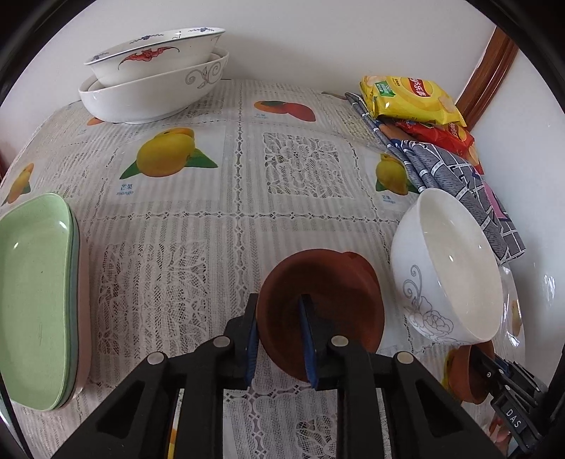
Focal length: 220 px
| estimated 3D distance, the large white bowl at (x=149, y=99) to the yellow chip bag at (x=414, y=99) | 14 inches |
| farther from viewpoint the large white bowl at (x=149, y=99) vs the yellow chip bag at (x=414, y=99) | The yellow chip bag |
